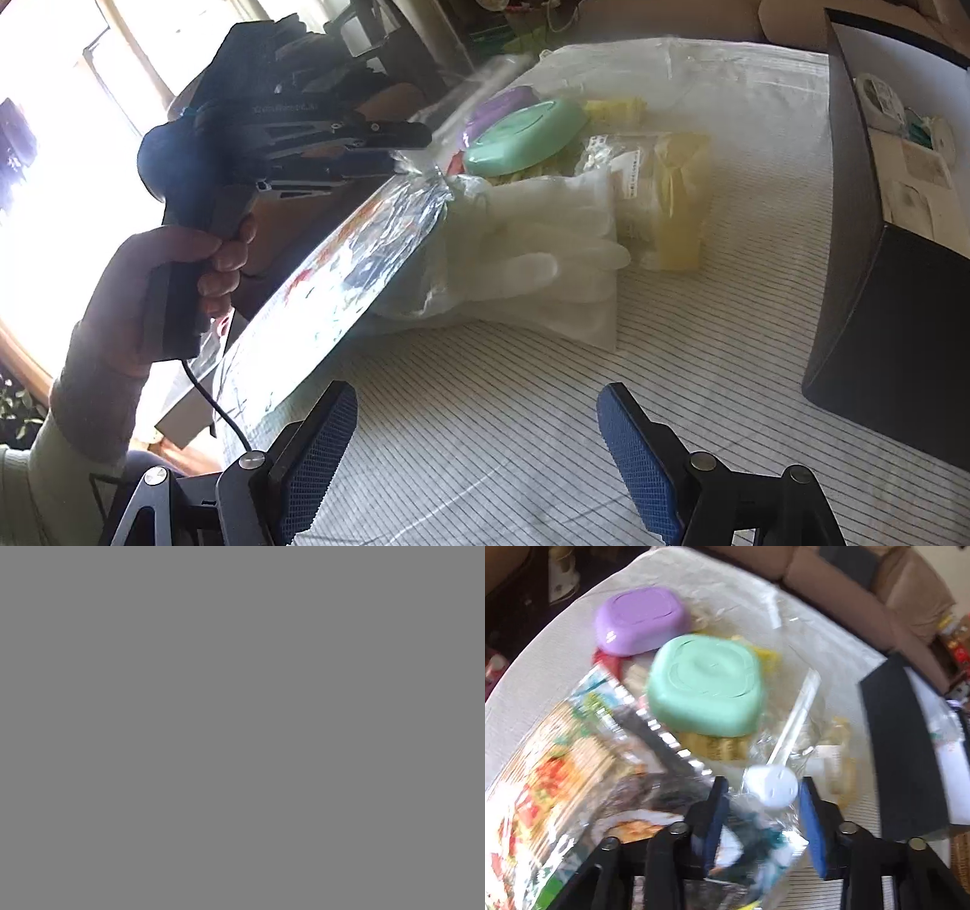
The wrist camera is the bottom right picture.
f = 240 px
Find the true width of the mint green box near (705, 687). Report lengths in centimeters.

About 11.3 cm, judging by the image.

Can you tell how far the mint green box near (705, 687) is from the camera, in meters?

Its depth is about 0.206 m.

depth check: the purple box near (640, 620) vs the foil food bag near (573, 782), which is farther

Probably the purple box.

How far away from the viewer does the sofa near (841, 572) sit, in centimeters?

About 102.8 cm.

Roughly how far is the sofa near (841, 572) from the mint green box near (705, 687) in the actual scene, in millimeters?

They're about 1226 mm apart.

